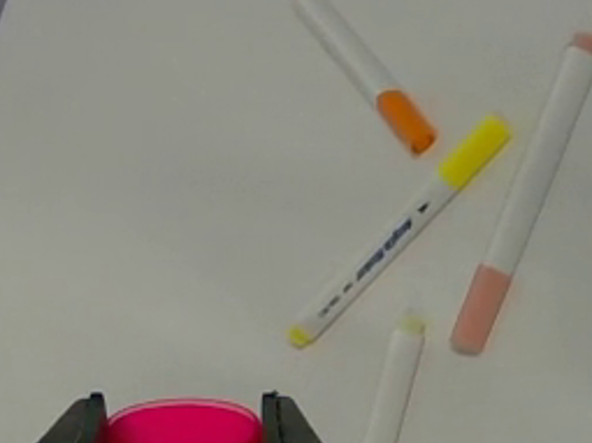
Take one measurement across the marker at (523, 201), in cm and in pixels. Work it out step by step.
Actual size ≈ 12.7 cm
Edges: (462, 353), (591, 35)
Size in pixels = √((591 - 462)² + (353 - 35)²) = 343 px
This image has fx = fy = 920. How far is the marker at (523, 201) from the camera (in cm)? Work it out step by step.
Distance from the camera = focal length · actual size / size in pixels = 920 · 12.7 / 343 = 34.1 cm
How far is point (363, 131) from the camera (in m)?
0.400
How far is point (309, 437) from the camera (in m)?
0.124
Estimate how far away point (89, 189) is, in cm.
52.6
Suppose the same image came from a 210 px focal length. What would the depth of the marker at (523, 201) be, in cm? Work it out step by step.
Distance from the camera = focal length · actual size / size in pixels = 210 · 12.7 / 343 = 7.8 cm
